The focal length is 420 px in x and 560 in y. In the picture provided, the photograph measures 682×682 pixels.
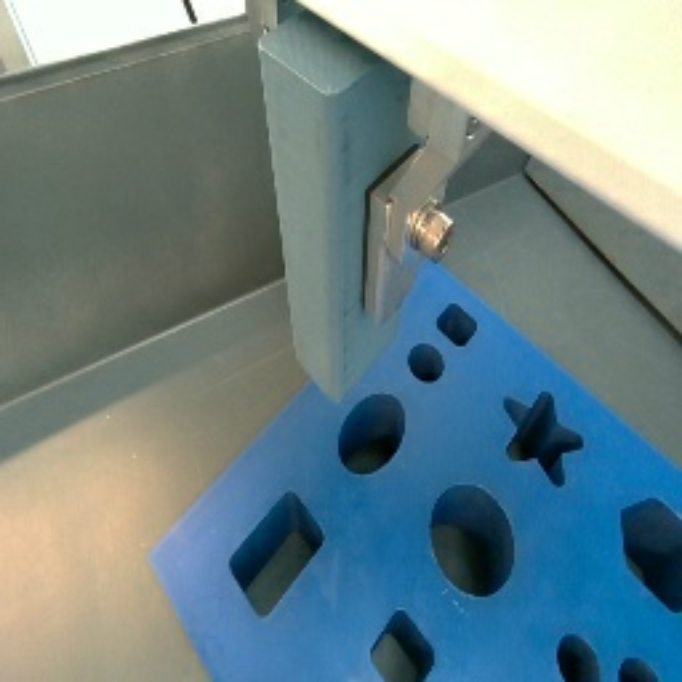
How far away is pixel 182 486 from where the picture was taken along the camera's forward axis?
27.3 cm

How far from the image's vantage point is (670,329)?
1.104ft

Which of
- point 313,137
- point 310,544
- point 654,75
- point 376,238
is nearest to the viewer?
point 654,75

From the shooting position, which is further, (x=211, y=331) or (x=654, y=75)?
(x=211, y=331)

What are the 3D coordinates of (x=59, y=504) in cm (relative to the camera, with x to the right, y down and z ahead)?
(-17.7, 8.0, 26.6)

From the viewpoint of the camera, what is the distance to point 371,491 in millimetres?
222

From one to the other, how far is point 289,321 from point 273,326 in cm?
1.3

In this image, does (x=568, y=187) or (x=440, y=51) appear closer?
(x=440, y=51)

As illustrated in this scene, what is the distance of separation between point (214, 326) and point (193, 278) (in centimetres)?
3.3

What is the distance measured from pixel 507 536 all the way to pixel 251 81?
268 mm

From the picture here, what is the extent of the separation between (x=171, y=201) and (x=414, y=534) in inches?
9.10

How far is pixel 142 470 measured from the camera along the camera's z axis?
27.8 cm

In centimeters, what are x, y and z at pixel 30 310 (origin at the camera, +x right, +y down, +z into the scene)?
(-20.7, -1.6, 28.2)

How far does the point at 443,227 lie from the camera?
111mm

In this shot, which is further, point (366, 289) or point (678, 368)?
point (678, 368)

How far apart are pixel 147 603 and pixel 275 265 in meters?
0.206

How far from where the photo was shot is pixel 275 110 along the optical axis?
10.6cm

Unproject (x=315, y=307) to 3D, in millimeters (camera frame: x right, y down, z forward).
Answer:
(-6, -9, 144)

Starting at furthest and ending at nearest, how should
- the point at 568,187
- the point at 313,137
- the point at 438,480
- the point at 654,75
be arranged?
the point at 568,187, the point at 438,480, the point at 313,137, the point at 654,75

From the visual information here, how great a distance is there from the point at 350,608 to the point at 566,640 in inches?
4.03

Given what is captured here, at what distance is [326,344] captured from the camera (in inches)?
5.98

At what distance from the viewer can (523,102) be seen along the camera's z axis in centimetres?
6.7

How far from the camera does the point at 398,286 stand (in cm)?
14.0
